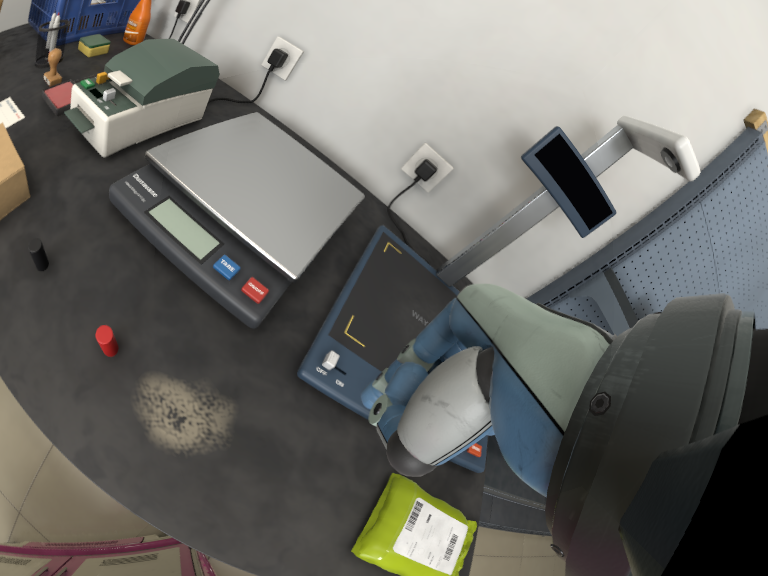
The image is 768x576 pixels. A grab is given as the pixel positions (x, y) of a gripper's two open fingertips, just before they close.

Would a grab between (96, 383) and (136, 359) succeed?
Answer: No

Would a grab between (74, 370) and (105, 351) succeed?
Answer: No

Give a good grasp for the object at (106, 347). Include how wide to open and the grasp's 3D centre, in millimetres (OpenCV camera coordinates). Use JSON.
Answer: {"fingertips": [[93, 354], [124, 336]], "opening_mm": 39, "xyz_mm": [-263, 55, 190]}

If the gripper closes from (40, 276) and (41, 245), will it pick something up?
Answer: Yes

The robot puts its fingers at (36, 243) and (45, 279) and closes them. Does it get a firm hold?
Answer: Yes

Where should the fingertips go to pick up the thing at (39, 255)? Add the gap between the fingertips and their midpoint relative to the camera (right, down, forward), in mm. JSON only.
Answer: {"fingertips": [[28, 269], [54, 252]], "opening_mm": 40, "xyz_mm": [-369, -29, 156]}

